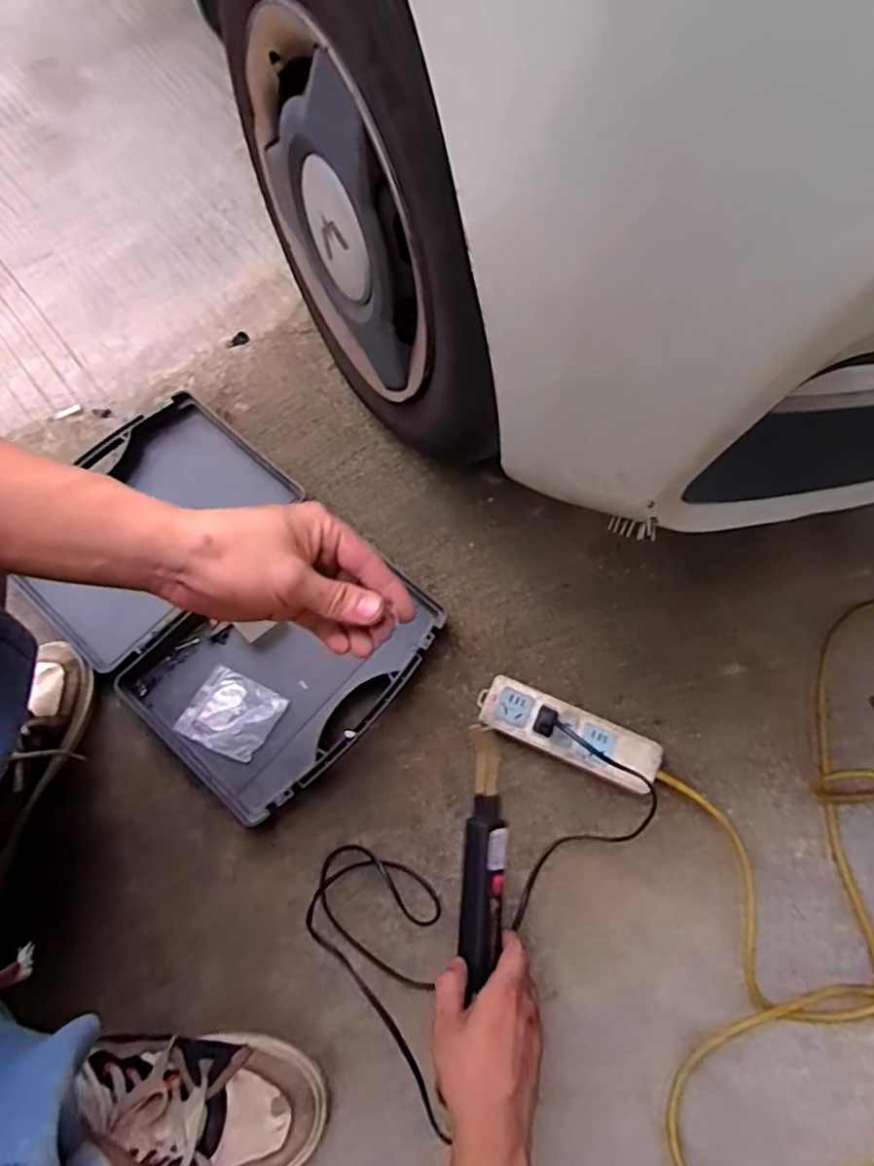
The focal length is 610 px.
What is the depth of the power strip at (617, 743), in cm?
63.7
